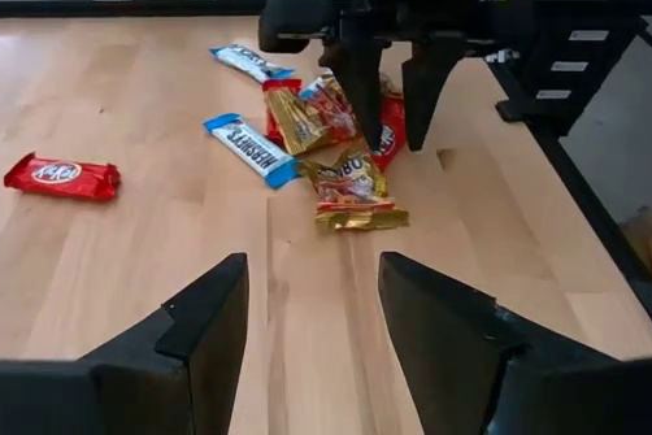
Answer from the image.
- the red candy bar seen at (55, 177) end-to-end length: 8.1 centimeters
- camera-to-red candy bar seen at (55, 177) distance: 31.3 centimeters
